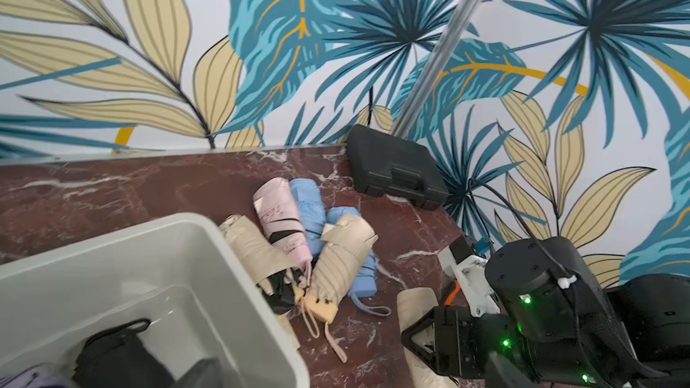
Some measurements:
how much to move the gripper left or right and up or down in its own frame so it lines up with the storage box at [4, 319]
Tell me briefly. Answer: Move 11.0 inches to the left and 4.3 inches down.
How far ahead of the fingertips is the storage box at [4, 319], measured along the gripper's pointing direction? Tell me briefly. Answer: Approx. 4.7 inches.
